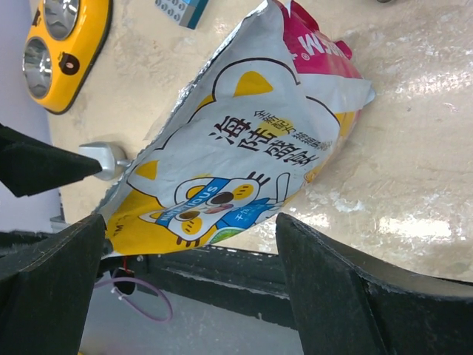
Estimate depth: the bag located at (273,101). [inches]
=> 8.4in
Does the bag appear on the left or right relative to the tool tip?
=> Right
